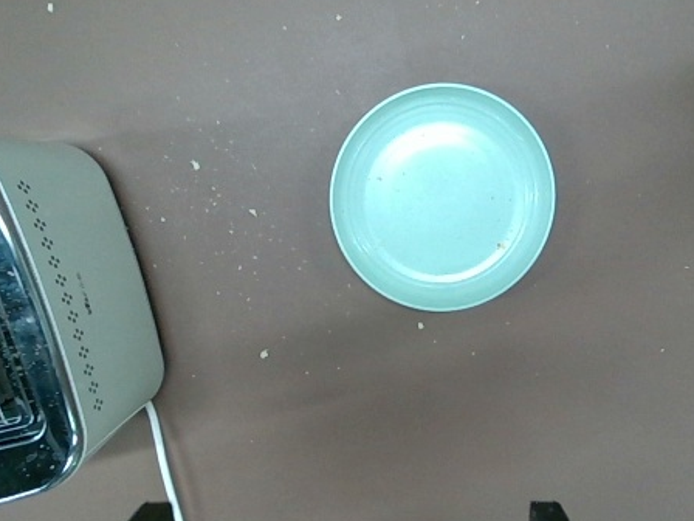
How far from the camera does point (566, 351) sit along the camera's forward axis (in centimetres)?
56.2

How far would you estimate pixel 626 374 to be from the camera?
562mm

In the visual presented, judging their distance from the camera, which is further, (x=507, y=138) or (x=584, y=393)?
(x=584, y=393)

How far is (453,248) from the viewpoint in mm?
550

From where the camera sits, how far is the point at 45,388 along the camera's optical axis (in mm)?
400

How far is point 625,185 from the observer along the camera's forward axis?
0.538 metres

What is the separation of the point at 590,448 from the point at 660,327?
0.138 meters

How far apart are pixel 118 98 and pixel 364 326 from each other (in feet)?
0.986

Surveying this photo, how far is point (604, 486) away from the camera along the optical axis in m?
0.579

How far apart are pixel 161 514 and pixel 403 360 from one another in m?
0.441

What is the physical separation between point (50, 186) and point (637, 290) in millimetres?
505

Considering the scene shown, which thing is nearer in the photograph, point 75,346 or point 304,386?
point 75,346

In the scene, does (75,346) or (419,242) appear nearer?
(75,346)

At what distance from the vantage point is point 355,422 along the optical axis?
1.913 feet

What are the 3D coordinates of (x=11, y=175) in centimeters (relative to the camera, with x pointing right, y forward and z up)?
(-21.8, 41.0, 5.5)

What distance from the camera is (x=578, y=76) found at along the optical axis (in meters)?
0.527

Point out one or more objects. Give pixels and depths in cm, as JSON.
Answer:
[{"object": "toaster", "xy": [64, 295], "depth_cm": 42.4}]

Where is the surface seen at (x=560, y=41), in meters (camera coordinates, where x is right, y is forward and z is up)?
(0.188, 0.524, 0.194)
